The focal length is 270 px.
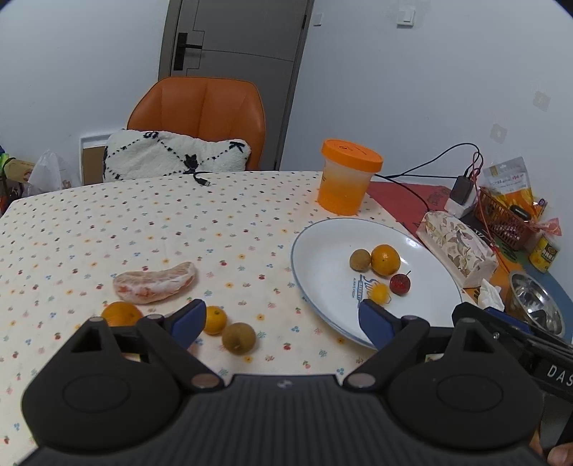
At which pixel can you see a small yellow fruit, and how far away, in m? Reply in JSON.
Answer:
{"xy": [380, 293], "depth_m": 0.259}

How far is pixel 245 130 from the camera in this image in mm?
782

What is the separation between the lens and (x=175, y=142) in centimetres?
71.7

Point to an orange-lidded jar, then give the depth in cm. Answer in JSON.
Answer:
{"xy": [346, 177], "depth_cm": 39.5}

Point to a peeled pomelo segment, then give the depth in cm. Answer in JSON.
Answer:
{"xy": [155, 283], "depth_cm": 22.0}

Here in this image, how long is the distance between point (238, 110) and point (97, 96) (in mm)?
1035

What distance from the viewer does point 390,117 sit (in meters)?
0.98

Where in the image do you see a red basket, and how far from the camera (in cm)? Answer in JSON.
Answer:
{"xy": [501, 214], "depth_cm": 52.7}

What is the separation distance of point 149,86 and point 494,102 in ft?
5.36

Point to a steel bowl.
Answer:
(535,305)

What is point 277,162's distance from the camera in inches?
74.33

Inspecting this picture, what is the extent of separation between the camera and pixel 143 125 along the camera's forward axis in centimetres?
71.8

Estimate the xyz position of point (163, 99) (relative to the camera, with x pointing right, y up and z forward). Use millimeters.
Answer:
(-405, 469, 738)

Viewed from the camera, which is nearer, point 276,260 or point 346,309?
point 346,309

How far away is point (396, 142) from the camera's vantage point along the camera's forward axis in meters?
0.97

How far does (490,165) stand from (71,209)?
41.07 inches

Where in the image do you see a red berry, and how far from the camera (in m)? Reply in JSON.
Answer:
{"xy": [400, 283], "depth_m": 0.284}

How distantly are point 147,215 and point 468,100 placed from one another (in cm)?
96.3

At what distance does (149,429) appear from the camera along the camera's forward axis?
1.54 inches

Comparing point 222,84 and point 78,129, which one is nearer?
point 222,84

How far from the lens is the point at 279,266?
1.000 feet

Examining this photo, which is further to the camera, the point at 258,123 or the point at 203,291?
the point at 258,123

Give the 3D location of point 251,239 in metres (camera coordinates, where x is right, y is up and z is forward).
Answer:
(-0.040, 0.000, 0.333)
